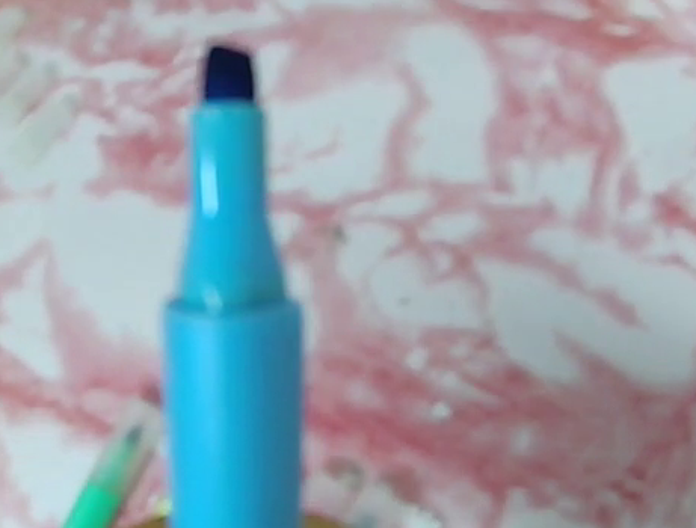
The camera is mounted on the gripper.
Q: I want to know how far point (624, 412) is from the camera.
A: 0.186 m
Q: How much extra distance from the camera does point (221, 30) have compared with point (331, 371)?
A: 0.071 m
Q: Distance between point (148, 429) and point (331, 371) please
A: 0.069 m
